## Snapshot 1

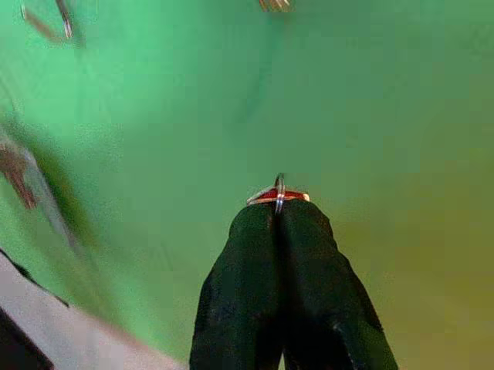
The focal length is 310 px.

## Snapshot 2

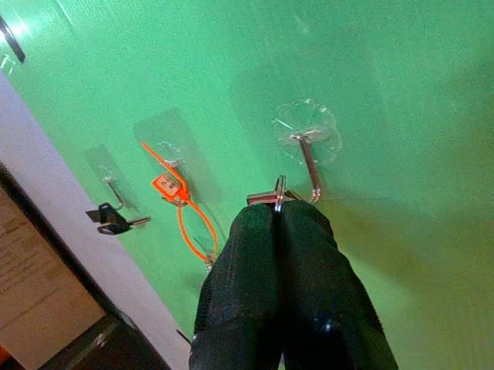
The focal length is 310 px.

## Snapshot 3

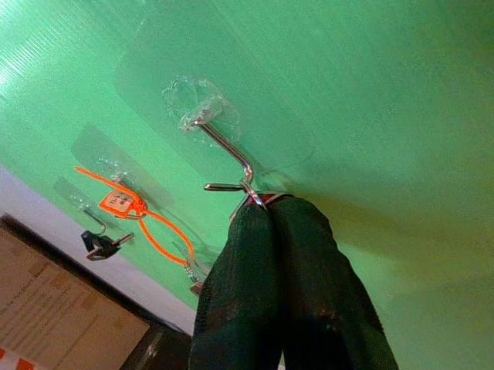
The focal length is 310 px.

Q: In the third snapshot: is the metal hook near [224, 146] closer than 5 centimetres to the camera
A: no
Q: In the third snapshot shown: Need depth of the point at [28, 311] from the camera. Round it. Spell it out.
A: sixty centimetres
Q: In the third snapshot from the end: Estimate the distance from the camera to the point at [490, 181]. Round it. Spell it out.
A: eight centimetres
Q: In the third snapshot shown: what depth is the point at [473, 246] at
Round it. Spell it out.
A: eight centimetres
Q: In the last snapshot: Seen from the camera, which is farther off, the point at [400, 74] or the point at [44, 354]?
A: the point at [44, 354]
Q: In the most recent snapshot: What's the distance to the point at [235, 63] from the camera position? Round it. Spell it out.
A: eight centimetres
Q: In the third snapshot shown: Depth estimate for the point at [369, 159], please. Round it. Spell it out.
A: eight centimetres
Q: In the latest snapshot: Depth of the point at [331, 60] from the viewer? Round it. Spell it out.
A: seven centimetres
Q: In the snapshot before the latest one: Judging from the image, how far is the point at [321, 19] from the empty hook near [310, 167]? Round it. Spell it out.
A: five centimetres
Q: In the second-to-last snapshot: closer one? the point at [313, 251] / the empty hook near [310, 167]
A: the point at [313, 251]
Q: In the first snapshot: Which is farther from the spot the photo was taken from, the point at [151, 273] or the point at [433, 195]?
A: the point at [151, 273]
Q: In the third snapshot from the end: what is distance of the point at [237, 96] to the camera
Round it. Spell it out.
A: ten centimetres
